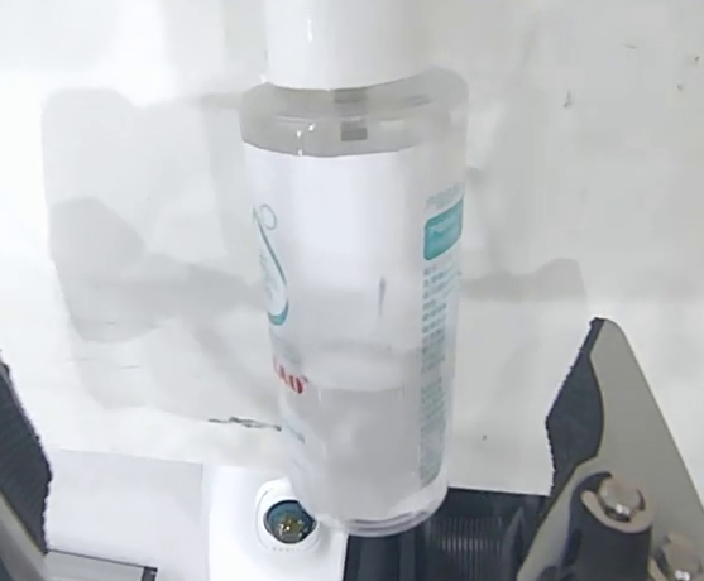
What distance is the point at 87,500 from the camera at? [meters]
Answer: About 0.966 m.
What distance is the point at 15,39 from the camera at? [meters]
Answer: About 0.110 m.
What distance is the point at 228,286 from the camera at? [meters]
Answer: About 0.143 m.
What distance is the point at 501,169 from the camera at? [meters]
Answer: About 0.135 m.
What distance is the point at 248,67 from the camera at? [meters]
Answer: About 0.118 m.
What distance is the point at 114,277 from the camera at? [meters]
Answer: About 0.139 m.
